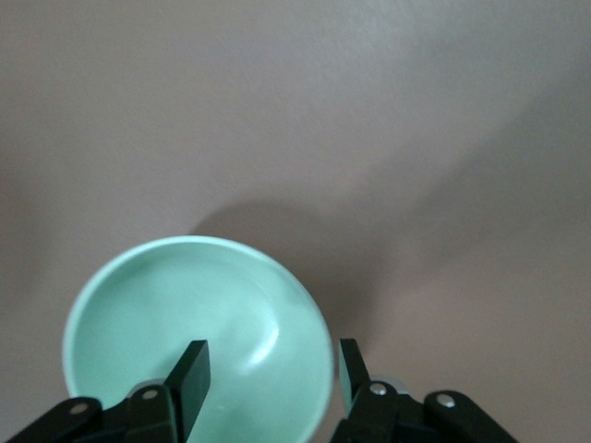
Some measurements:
### Before grasping the green bowl at (173,291), what lateral and vertical alignment move is needed?
6.2 cm to the left and 1.4 cm up

### how far ahead along the gripper direction is the green bowl at (173,291)
~4.9 cm

